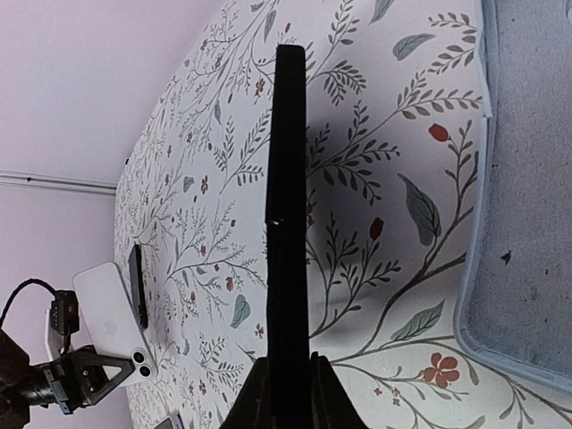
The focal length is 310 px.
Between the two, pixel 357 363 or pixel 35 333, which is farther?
pixel 35 333

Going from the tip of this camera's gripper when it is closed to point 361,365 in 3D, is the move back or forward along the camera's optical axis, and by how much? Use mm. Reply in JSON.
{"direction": "forward", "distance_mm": 37}

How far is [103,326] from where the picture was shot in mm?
292

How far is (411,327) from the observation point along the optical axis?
0.114 meters

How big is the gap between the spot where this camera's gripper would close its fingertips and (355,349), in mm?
54

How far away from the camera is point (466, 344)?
0.310 feet

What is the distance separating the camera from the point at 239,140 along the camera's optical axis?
0.235m

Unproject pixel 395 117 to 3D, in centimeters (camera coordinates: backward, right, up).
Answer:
(-12.8, 4.9, 4.3)

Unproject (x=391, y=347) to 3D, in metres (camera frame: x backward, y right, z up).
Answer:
(-0.120, 0.046, -0.059)

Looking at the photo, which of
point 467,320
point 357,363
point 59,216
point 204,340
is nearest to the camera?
point 467,320

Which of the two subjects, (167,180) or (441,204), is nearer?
(441,204)

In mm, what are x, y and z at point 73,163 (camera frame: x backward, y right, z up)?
(-654, -557, 131)

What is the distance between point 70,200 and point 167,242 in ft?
2.055

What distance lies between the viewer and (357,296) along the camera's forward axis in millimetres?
138

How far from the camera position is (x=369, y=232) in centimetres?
13.6

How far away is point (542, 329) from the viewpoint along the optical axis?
2.82 inches

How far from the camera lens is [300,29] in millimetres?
187

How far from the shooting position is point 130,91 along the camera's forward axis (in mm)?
468

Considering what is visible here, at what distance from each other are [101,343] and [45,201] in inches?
25.49

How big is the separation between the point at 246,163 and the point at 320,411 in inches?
7.31

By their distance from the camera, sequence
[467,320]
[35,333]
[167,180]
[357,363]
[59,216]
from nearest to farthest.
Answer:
1. [467,320]
2. [357,363]
3. [167,180]
4. [35,333]
5. [59,216]

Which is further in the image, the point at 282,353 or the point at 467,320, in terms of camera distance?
the point at 467,320

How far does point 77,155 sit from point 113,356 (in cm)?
55.6

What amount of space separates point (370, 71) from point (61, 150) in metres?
0.743

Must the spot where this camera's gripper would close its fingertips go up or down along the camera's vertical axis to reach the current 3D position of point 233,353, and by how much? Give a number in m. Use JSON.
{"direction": "down", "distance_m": 0.057}

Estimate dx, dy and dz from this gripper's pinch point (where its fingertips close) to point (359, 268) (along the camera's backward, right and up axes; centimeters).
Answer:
(-4.5, 3.2, 2.7)

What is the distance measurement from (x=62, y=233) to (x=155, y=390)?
22.23 inches
